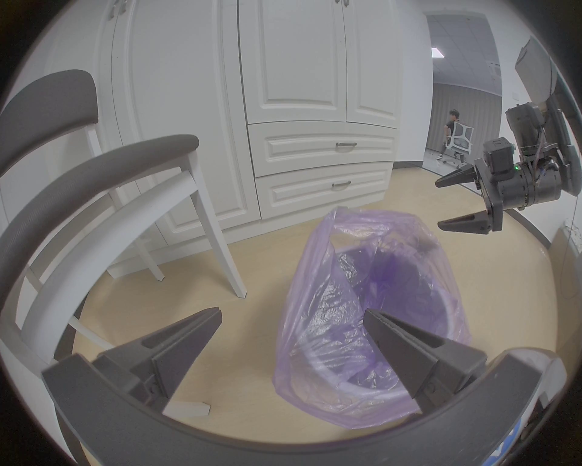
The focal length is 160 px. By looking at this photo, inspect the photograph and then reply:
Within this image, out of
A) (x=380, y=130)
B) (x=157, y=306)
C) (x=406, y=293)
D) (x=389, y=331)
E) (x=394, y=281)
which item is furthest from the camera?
(x=380, y=130)

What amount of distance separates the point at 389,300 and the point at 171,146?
0.41 m

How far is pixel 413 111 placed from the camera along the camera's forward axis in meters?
1.22

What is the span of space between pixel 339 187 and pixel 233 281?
23.98 inches

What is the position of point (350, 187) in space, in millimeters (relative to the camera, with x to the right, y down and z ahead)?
(305, -233, 746)

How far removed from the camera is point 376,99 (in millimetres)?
513

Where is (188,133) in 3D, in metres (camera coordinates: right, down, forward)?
(-0.303, -0.302, 0.370)

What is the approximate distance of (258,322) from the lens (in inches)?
15.46

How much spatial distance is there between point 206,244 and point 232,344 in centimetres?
41.9

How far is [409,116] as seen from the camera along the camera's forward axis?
125.0cm

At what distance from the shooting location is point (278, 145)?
500mm

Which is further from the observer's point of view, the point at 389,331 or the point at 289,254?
the point at 289,254

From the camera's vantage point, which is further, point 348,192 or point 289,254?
point 348,192

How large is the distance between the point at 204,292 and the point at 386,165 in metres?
1.05

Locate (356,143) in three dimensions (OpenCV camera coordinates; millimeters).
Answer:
(287, -389, 594)

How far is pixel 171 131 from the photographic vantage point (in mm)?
345

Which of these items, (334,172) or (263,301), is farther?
(334,172)

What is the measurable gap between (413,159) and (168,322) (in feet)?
8.93

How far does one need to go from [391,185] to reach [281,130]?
43.49 inches

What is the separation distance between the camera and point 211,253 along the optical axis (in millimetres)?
625

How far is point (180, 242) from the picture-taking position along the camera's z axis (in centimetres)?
55.5

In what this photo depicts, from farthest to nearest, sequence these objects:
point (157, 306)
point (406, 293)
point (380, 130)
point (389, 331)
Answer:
point (380, 130) > point (157, 306) > point (406, 293) > point (389, 331)

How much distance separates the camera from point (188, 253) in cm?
60.1
